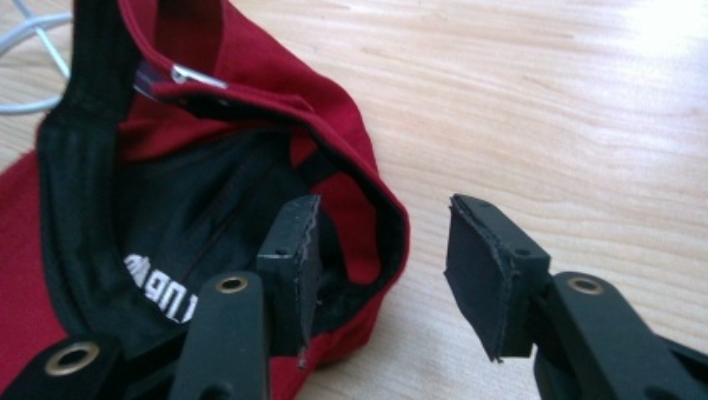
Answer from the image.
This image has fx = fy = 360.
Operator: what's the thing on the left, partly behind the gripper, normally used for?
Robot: wearing on your head
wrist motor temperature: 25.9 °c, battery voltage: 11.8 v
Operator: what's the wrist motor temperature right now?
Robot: 25.9 °c
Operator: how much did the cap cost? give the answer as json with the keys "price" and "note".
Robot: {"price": null, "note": "can't tell the price from a photo"}
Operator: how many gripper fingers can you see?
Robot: there are two gripper fingers in view.
Operator: What distance is the cap @ (169, 167) from the camera at? Tell me briefly.
Robot: The camera is 0.207 metres from the cap @ (169, 167).
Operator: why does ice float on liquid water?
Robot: ice floats because it's less dense than liquid water.
